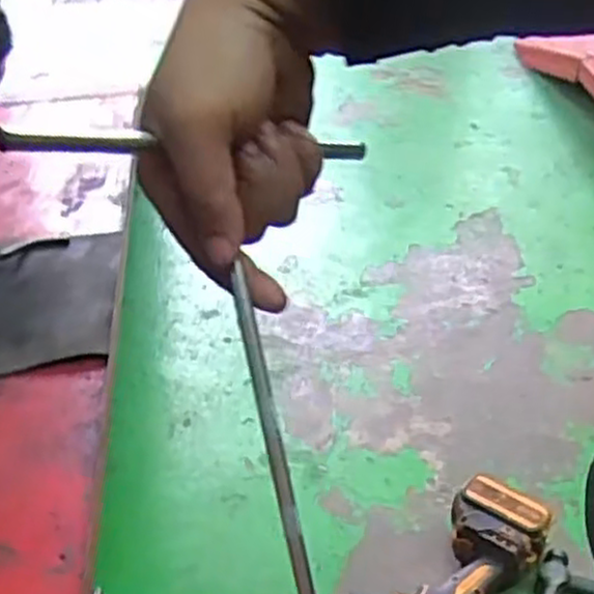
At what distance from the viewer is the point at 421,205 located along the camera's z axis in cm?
161.0

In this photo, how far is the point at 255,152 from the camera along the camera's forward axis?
390mm

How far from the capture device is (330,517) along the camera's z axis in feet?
3.196

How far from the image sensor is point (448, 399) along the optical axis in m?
1.131

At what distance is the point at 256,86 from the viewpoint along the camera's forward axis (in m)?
0.371

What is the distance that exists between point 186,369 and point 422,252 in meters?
0.495

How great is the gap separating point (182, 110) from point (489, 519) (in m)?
0.651

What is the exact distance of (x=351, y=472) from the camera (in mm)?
1034

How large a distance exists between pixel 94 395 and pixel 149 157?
63.6 cm

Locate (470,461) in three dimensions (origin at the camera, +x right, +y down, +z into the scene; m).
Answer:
(0.237, 0.225, 1.032)

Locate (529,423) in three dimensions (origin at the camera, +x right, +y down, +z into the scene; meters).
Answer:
(0.333, 0.181, 1.082)

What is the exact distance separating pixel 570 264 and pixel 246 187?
1.121 m

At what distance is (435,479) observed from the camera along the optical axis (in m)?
1.007

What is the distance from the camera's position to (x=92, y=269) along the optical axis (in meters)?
1.275

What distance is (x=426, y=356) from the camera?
121.5 cm

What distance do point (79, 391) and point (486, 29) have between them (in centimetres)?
72.5

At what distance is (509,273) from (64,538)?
0.889 m

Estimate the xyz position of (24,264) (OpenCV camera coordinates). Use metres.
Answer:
(-0.401, -0.038, 1.236)
